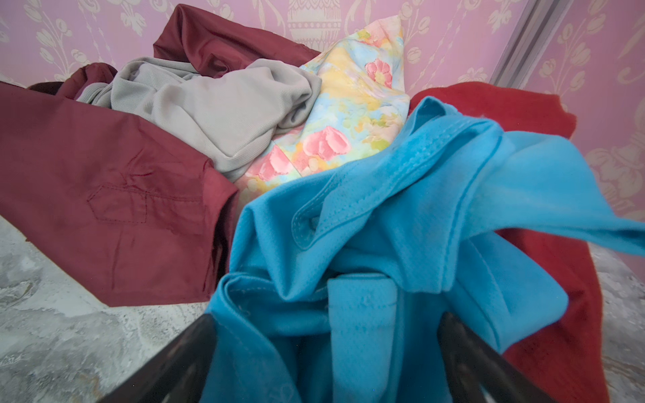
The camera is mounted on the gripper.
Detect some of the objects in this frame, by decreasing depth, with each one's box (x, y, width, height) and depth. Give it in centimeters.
1. maroon garment: [153, 4, 166, 74], 28.7 cm
2. maroon garment: [56, 62, 61, 37], 23.9 cm
3. floral fabric: [235, 16, 175, 192], 20.1 cm
4. maroon garment: [408, 82, 169, 57], 19.1 cm
5. gray cloth: [77, 57, 244, 124], 18.6 cm
6. maroon garment: [0, 84, 237, 222], 17.6 cm
7. red cloth: [410, 82, 199, 321], 13.8 cm

